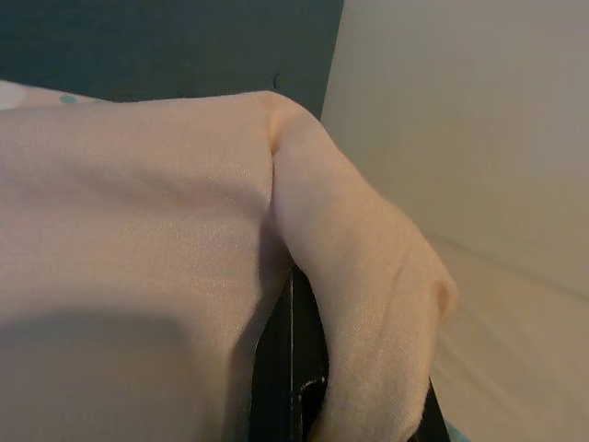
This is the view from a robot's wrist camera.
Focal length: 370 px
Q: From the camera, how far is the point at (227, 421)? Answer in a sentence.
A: In this image, the depth of the point at (227, 421) is roughly 3.2 inches.
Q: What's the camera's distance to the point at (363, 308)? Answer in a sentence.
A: The distance between the lens and the point at (363, 308) is 2.6 inches.
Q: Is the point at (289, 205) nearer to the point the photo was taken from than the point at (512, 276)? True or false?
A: True
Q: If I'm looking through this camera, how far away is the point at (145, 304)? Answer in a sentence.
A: The distance from the camera to the point at (145, 304) is 3.5 inches.
